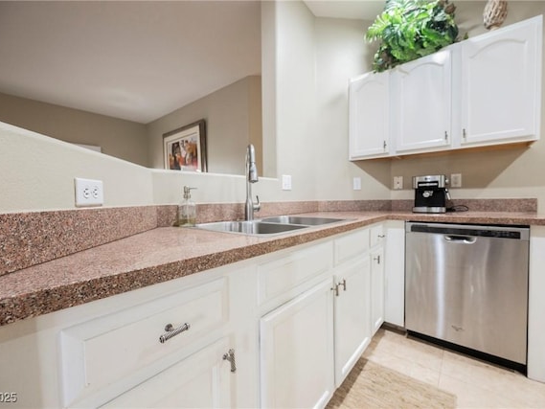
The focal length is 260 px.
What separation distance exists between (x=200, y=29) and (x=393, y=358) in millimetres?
2994

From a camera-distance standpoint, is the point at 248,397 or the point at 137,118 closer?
the point at 248,397

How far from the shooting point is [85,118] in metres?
4.19

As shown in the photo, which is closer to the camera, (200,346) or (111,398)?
(111,398)

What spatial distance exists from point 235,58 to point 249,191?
2.03 m

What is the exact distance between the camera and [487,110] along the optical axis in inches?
67.0

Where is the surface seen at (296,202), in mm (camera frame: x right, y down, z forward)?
(189, -15, 2044)

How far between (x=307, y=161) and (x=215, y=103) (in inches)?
81.2

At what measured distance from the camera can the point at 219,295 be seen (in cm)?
65

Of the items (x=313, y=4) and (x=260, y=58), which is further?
(x=260, y=58)

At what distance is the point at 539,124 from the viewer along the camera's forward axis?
159cm

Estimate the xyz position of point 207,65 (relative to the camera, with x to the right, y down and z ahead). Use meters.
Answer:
(-0.75, -1.60, 2.93)

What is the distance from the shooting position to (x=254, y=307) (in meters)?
0.76

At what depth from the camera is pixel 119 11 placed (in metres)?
2.07

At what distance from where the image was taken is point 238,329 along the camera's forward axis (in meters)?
0.70

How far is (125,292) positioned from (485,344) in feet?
6.55

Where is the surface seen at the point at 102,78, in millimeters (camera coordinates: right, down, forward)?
(-2155, -1596, 3198)

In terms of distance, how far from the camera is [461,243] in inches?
62.2

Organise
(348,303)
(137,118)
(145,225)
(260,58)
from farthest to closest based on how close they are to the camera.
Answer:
(137,118) > (260,58) > (348,303) > (145,225)

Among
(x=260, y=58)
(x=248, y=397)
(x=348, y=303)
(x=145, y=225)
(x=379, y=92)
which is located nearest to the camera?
(x=248, y=397)

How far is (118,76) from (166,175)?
9.20 ft

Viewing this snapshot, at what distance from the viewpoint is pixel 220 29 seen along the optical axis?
2310 millimetres

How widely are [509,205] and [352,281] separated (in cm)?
146
